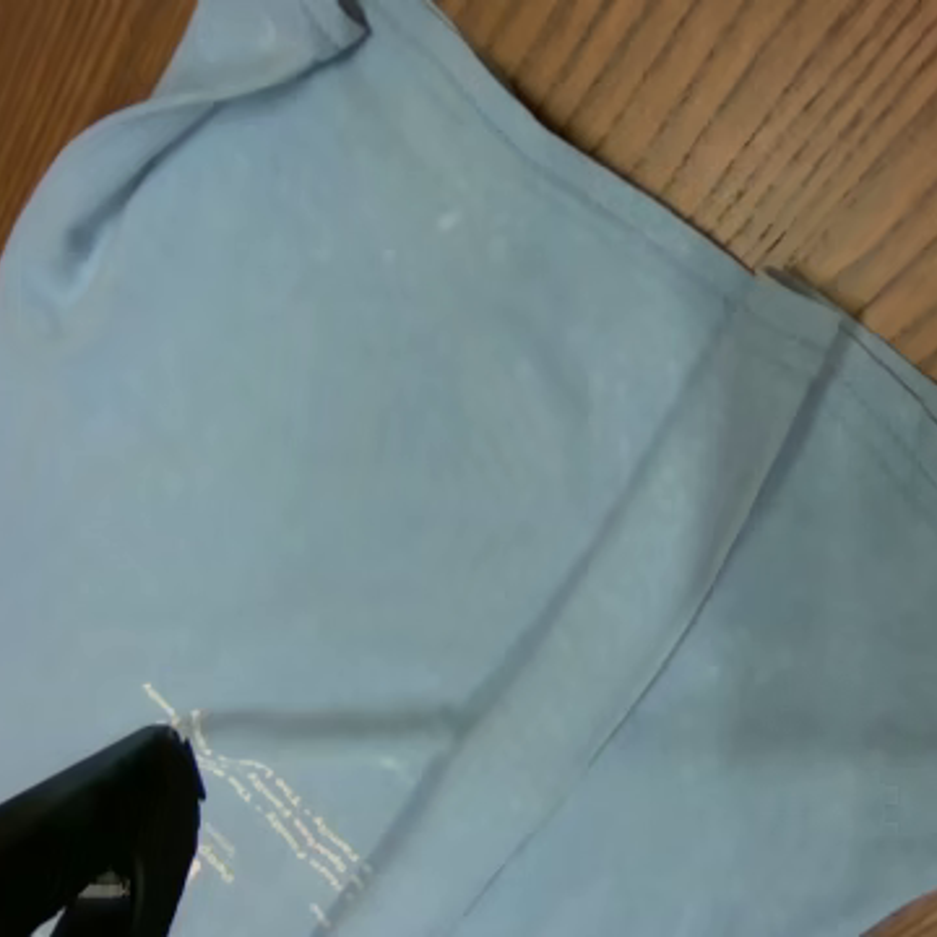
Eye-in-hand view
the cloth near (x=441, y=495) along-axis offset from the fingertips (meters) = 0.16
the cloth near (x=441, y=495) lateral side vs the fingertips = left
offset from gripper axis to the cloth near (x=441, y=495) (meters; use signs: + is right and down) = [-0.04, 0.04]
